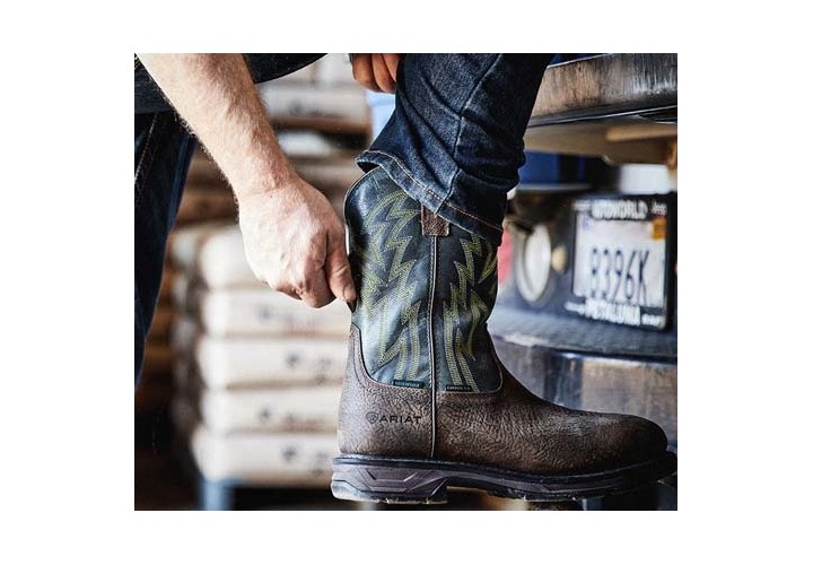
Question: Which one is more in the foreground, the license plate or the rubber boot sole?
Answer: rubber boot sole

